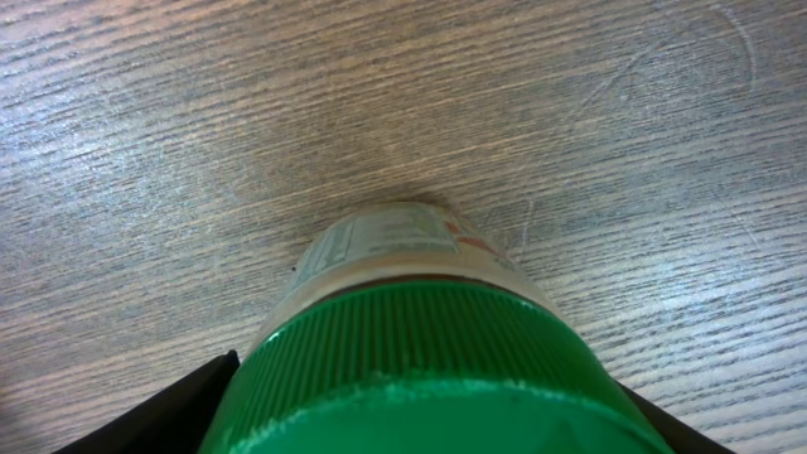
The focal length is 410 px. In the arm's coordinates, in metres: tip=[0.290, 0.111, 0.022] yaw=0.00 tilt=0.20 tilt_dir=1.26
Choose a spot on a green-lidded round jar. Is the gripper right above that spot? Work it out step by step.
Green-lidded round jar: at (421, 363)
Going straight down, the gripper lands at: (392, 311)
Gap right in the picture: about 0.001 m
Gap up in the picture: about 0.028 m, after correcting for the viewing angle (in raw pixels, the point is below the landing spot)
Picture right, in the arm's axes = (cos(yaw), sin(yaw)) = (cos(0.00), sin(0.00)) = (1.000, 0.000)
Picture up, in the arm's axes = (-sin(yaw), cos(yaw)) = (0.000, 1.000)
Move = gap right * picture right + gap up * picture up = 0.001 * (1.000, 0.000) + 0.028 * (0.000, 1.000) = (0.001, 0.028) m
Target = tip + move = (0.290, 0.111) + (0.001, 0.028) = (0.291, 0.139) m
Distance to move = sqrt(0.001^2 + 0.028^2) = 0.028 m
Lined up (within 0.02 m)? 0.028 >= 0.02, so no
